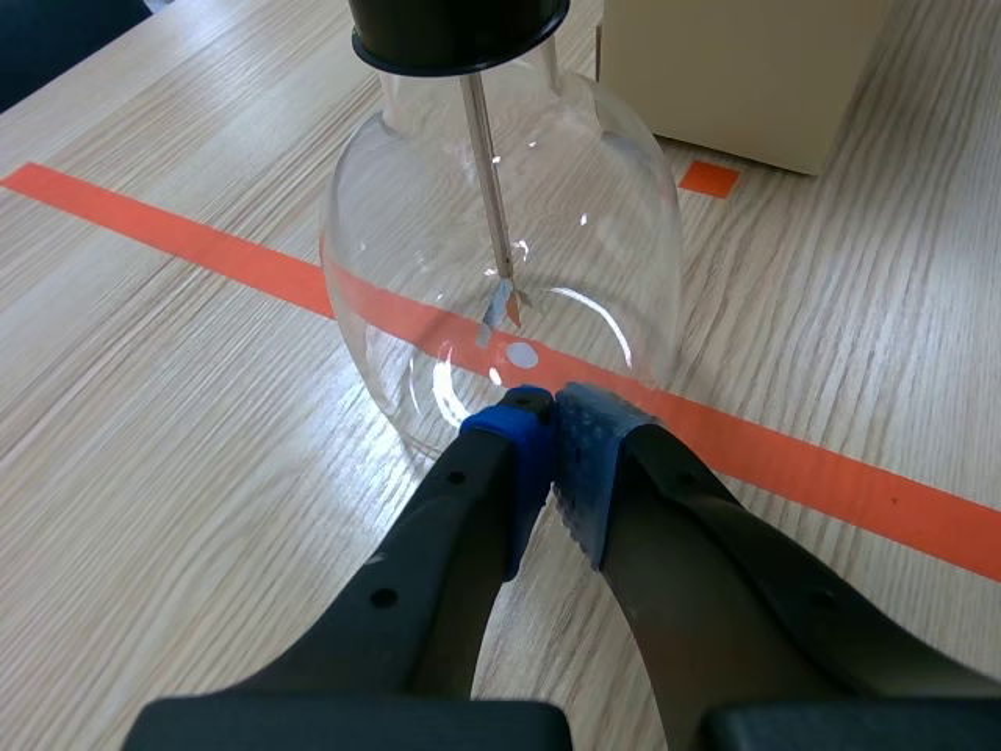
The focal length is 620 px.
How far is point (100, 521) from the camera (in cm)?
19.2
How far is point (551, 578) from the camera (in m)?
0.167
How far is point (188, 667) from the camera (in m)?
0.164
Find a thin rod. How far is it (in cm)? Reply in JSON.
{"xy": [474, 100], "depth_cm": 11.0}
